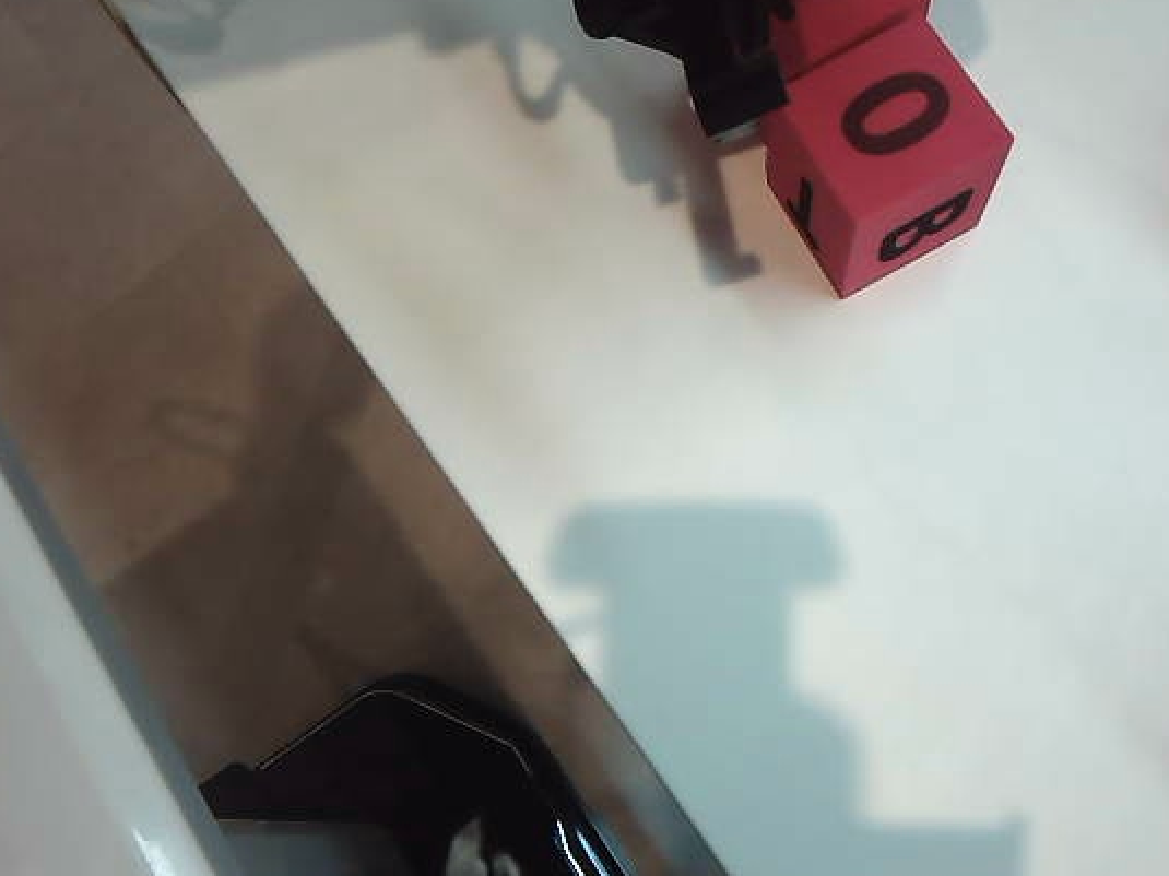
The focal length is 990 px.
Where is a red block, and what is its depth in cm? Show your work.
Location: (886, 143)
Endpoints: (786, 210), (981, 96)
Size in pixels = √((981 - 786)² + (210 - 96)²) = 226 px
Actual size ≈ 6.6 cm
Distance = focal length · actual size / size in pixels = 990 · 6.6 / 226 = 28.9 cm
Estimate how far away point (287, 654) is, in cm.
111.6
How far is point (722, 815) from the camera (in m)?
0.30
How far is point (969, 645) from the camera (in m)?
0.30
